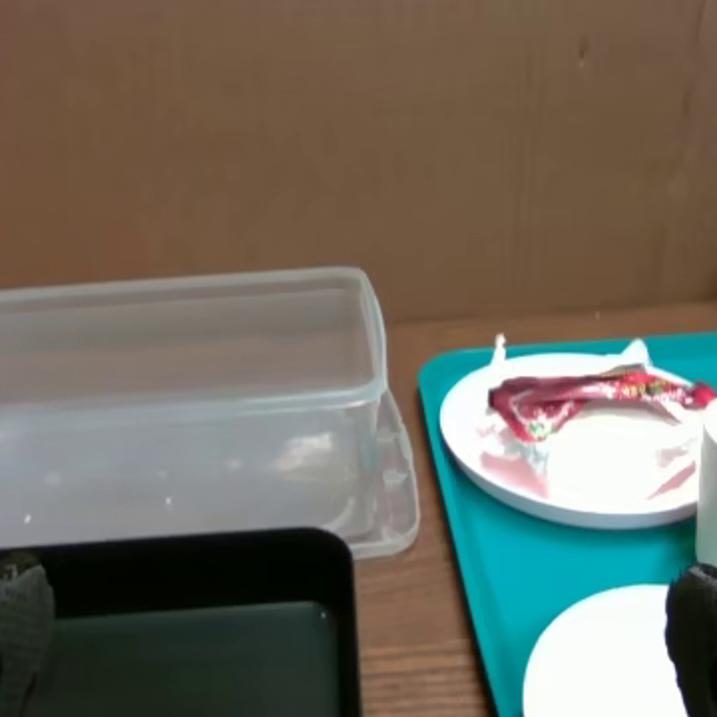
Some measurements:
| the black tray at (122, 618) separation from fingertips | 271 mm |
